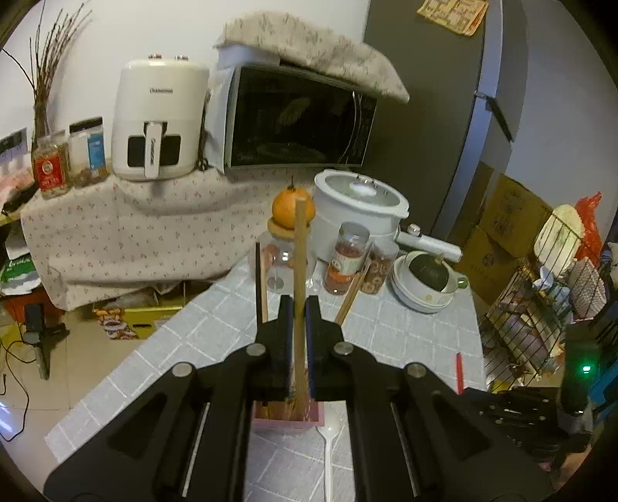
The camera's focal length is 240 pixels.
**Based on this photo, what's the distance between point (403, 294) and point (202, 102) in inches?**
26.1 inches

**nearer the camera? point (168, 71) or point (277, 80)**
point (168, 71)

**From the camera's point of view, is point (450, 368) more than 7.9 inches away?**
yes

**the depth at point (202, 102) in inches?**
18.9 inches

